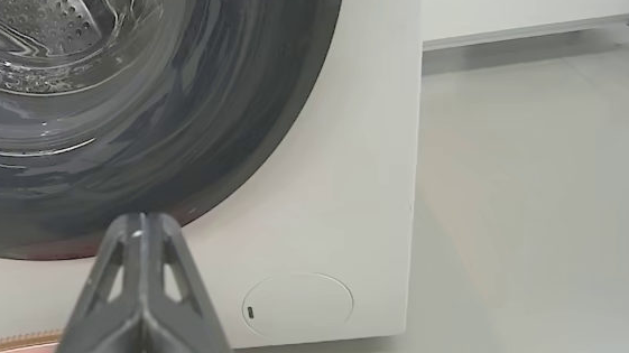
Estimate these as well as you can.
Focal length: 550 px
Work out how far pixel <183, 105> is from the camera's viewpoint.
Maybe 451 mm.
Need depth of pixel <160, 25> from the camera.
440 mm or so.
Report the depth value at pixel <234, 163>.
Estimated at 468 mm.
